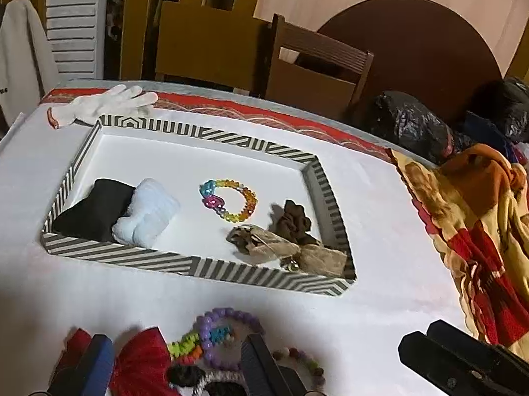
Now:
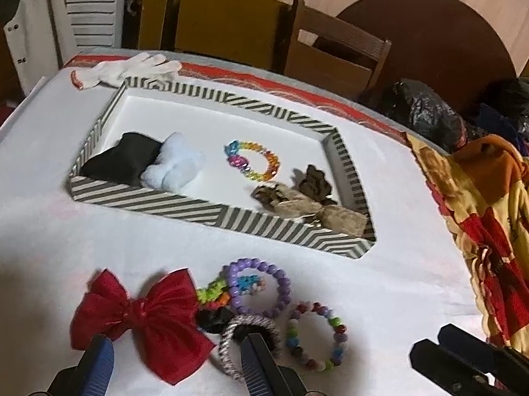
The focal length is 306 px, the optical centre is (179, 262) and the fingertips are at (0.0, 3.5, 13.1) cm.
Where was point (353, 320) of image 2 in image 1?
[332, 361]
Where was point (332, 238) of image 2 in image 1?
[309, 280]
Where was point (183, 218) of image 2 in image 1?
[156, 269]
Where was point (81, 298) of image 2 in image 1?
[59, 356]
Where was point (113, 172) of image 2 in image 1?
[83, 229]
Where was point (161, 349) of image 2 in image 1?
out of view
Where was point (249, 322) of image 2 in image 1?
[219, 379]
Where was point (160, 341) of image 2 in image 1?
out of view
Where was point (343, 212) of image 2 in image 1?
[321, 251]
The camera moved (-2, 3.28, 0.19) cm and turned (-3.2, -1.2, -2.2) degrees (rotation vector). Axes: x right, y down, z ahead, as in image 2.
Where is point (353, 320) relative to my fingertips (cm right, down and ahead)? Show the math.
Same point in image 1: (332, 361)
Lens distortion: too large to triangulate
Depth ≈ 27.6 cm
Right of the camera ≈ 18.0 cm
Down from the camera ≈ 6.0 cm
Offset = (right, down, depth) − fingertips = (18.0, 6.0, 27.6) − (0.0, 3.5, 13.1) = (18.0, 2.5, 14.5) cm
Between the fingers? no
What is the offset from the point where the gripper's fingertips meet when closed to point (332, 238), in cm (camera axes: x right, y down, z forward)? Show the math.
Same point in image 1: (309, 280)
Lens distortion: too large to triangulate
Depth ≈ 28.9 cm
Right of the camera ≈ 15.9 cm
Down from the camera ≈ -2.5 cm
Offset = (right, down, depth) − fingertips = (15.9, -2.5, 28.9) − (0.0, 3.5, 13.1) = (15.9, -6.0, 15.8) cm
Between the fingers? no
